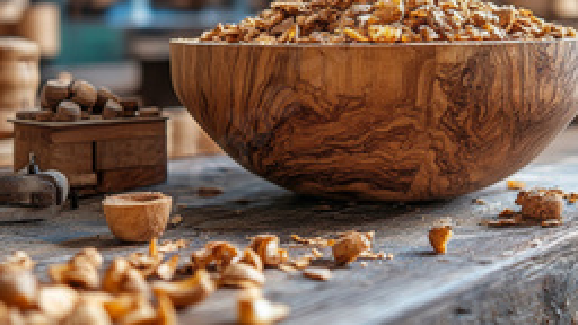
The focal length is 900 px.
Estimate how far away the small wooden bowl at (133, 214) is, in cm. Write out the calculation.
Endpoints: (102, 209), (172, 209)
True span ≈ 6.5 cm
Span in pixels = 172 - 102 = 70 px
Distance from the camera = focal length · true span / span in pixels = 900 · 6.5 / 70 = 83.6 cm
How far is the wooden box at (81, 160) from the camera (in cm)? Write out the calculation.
Endpoints: (13, 158), (168, 154)
True span ≈ 18.6 cm
Span in pixels = √((168 - 13)² + (158 - 154)²) = 155 px
Distance from the camera = focal length · true span / span in pixels = 900 · 18.6 / 155 = 108.0 cm
